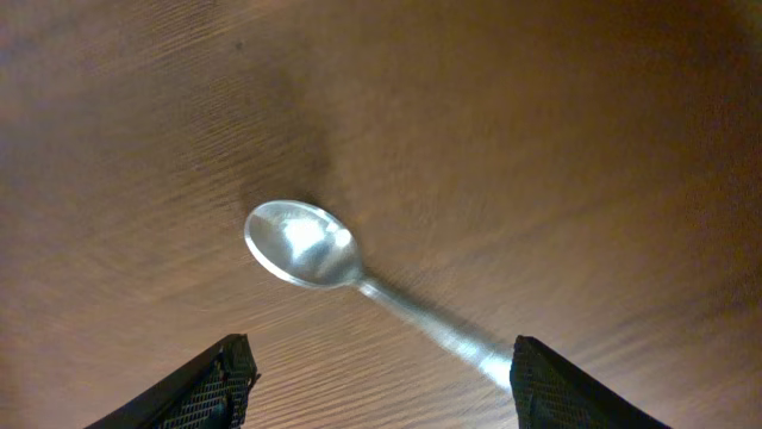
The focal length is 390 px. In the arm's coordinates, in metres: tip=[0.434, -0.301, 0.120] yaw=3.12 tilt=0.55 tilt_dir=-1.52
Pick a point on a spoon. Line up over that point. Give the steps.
Spoon: pixel (300, 242)
Going straight down, the gripper lands at: (387, 301)
Error right in the image ≈ -0.049 m
Error up in the image ≈ 0.032 m
Image right, in the arm's axes = (cos(yaw), sin(yaw)) = (cos(3.12), sin(3.12)) = (-1.000, 0.022)
Image up, in the arm's axes = (-sin(yaw), cos(yaw)) = (-0.022, -1.000)
Move = error right * image right + error up * image up = -0.049 * (-1.000, 0.022) + 0.032 * (-0.022, -1.000) = (0.048, -0.033) m
Goal = tip + move = (0.434, -0.301) + (0.048, -0.033) = (0.482, -0.334) m
Length of the move = sqrt(0.048^2 + (-0.033)^2) = 0.058 m
Lined up to begin with (within 0.02 m)? 0.058 >= 0.02, so no
